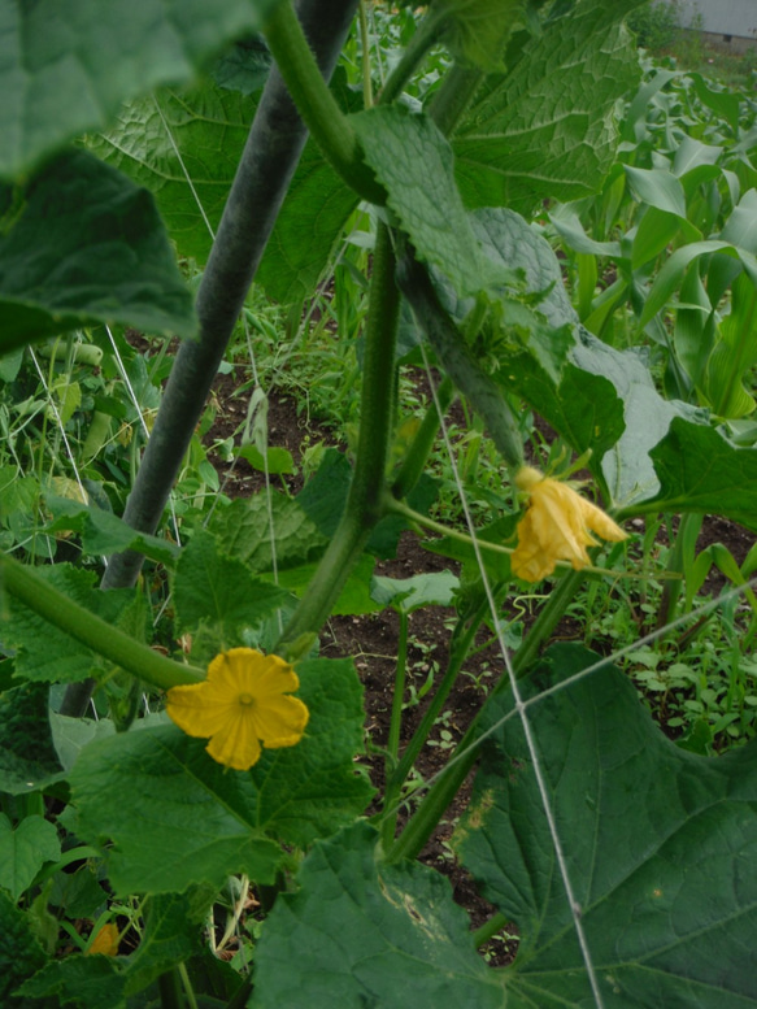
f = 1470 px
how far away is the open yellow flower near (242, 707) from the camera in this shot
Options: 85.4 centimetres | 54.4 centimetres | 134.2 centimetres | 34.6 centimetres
54.4 centimetres
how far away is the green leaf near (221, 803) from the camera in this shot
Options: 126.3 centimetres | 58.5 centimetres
58.5 centimetres
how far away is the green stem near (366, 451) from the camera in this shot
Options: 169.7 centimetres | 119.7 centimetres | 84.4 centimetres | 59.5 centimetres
59.5 centimetres
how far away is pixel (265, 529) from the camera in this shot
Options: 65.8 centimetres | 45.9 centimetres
65.8 centimetres
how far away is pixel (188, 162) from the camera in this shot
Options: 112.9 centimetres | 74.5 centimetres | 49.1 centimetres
74.5 centimetres
